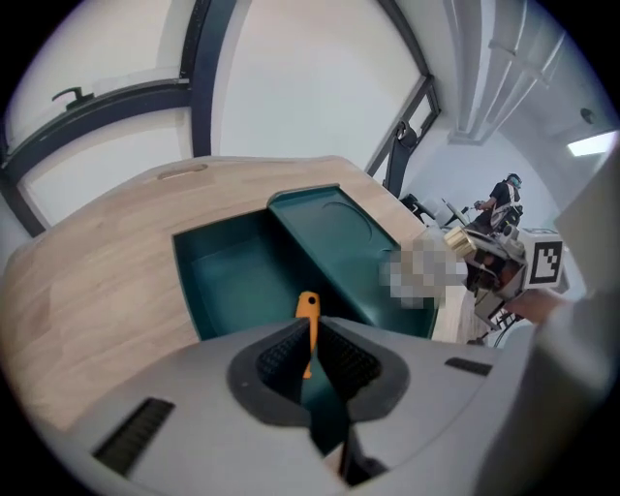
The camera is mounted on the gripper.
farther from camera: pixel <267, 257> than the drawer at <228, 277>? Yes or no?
yes
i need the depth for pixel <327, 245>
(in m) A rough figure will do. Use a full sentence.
Pixel <327, 245> sits 0.16 m from the camera.
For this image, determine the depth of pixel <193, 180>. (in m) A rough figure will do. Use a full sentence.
Pixel <193, 180> is at a depth of 0.24 m.
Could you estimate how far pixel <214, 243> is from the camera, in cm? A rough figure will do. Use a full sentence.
From the lens, pixel <214, 243> is about 16 cm away.
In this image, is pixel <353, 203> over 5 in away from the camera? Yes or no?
yes
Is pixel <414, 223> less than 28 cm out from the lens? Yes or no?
no
